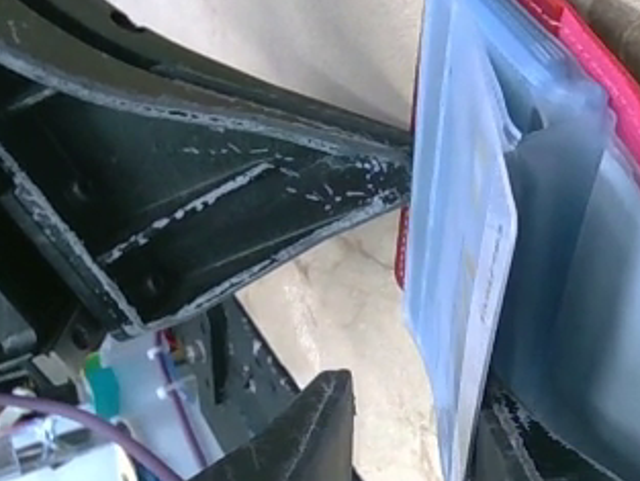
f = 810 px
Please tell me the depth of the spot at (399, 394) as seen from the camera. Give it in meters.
The spot at (399, 394) sits about 0.260 m away.
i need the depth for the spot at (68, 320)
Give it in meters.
Estimated at 0.200 m.
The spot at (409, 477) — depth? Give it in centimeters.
Estimated at 26.9 cm.
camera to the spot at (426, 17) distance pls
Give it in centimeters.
Roughly 16.5 cm from the viewpoint.
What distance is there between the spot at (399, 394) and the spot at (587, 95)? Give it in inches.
Around 6.4 in.
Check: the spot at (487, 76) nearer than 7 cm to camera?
No.
